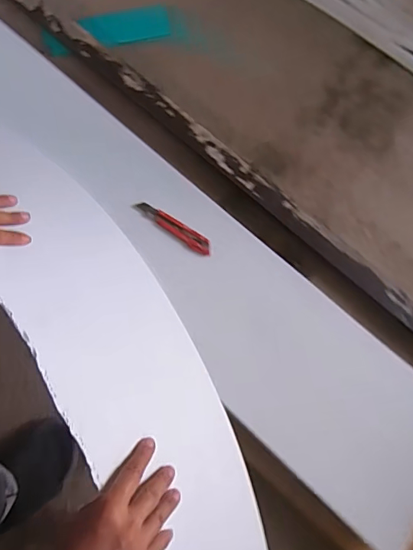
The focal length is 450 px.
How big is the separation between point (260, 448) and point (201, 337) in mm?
281

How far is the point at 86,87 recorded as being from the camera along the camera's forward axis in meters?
0.952

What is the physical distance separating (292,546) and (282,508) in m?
0.064

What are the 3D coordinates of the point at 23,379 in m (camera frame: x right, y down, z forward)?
(-0.362, 0.195, 0.887)

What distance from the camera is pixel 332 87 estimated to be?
3.190 feet

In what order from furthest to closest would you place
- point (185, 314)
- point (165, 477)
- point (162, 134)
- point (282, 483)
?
point (185, 314) > point (162, 134) > point (282, 483) > point (165, 477)

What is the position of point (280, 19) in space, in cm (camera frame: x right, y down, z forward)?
(16.5, -59.2, 98.9)

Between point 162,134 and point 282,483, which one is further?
point 162,134

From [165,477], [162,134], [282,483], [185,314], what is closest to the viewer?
[165,477]

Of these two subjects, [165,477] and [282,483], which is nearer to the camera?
[165,477]

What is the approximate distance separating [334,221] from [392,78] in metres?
0.364

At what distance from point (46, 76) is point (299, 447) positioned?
94.4 cm

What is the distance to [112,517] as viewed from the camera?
0.465m

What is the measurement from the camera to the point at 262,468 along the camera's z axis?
2.733 feet

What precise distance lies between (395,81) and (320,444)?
78.9cm

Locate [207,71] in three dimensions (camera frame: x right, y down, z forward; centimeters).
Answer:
(-0.1, -46.5, 96.8)

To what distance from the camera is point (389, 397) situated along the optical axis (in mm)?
913

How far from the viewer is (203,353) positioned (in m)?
1.025

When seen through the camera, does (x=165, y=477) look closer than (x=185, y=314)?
Yes

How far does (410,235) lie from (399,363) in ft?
0.828

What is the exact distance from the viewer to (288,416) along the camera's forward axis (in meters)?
0.986

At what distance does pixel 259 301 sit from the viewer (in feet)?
3.226

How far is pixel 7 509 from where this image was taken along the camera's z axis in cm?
75.1
